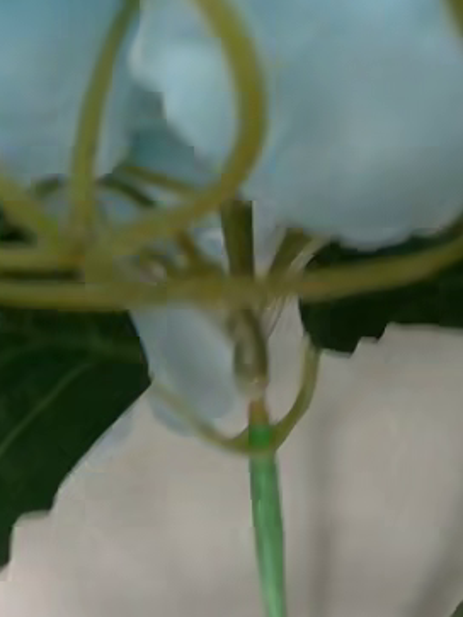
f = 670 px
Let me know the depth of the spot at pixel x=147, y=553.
143 millimeters

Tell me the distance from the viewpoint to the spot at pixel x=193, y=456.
134 millimeters

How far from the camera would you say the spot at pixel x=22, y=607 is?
150 millimeters

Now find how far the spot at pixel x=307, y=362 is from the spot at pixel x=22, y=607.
84 millimeters

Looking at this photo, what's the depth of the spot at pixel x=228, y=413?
128 millimeters

